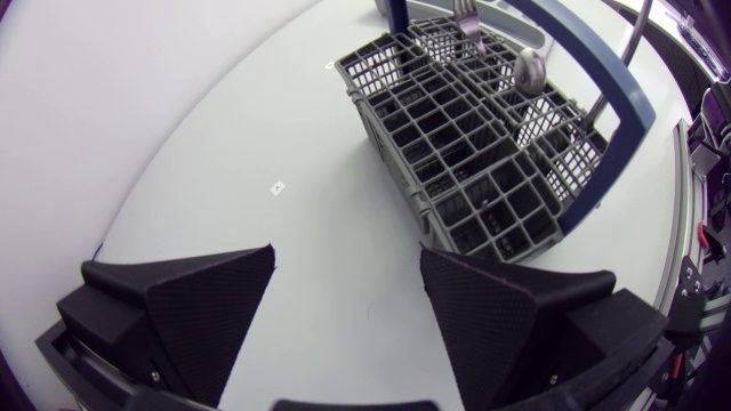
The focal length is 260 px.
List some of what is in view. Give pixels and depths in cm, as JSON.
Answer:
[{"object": "spoon", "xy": [525, 70], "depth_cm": 14.5}, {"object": "fork", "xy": [464, 14], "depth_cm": 16.2}]

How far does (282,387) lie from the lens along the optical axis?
0.706ft

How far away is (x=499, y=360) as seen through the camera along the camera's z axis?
0.043 m

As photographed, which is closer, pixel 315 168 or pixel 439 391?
pixel 439 391

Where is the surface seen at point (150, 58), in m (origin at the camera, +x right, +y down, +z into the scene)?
(-0.430, -0.268, 0.366)

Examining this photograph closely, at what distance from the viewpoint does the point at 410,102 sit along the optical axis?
0.186m

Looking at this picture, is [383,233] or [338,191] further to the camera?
[338,191]

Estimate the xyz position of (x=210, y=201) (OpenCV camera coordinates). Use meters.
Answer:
(-0.222, 0.023, 0.355)

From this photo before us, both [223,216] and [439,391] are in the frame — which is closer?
[439,391]

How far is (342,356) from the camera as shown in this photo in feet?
0.721

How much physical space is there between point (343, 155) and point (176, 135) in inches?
16.72

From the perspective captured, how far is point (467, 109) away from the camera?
167 millimetres

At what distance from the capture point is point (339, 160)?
1.051 ft

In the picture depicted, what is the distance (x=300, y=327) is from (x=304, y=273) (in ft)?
0.199

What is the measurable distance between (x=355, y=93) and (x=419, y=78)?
5.3 centimetres

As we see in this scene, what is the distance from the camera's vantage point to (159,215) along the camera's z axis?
0.385 metres

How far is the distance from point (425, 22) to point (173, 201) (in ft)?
1.559

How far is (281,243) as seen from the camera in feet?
0.959
